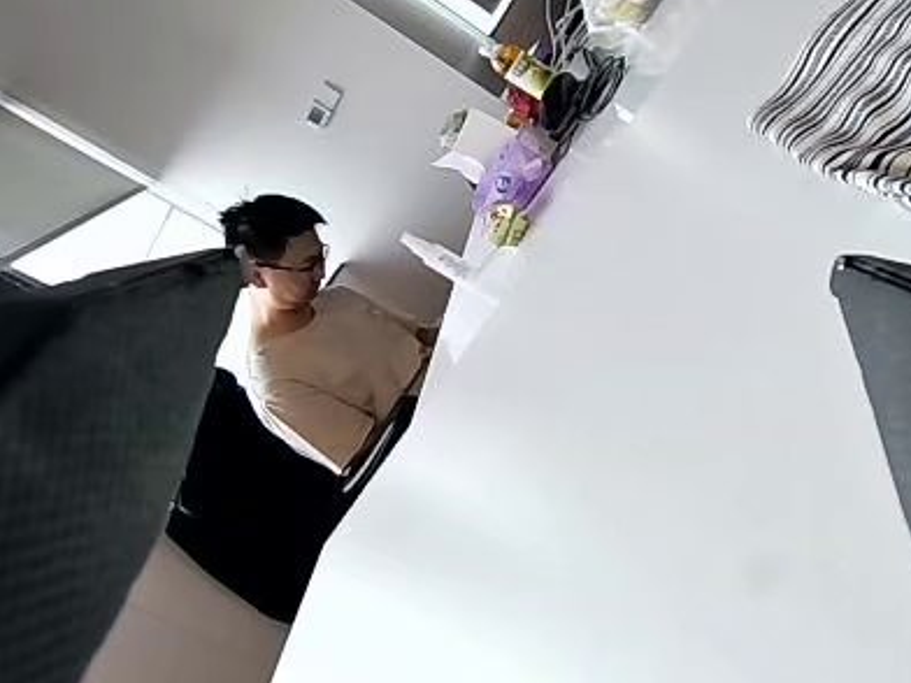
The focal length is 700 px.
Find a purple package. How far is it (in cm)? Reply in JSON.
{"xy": [517, 173], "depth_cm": 90.8}
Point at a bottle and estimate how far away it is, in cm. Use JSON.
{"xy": [526, 68], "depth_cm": 119.6}
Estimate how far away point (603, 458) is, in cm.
34.3
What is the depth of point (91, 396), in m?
0.065
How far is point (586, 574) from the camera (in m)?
0.298
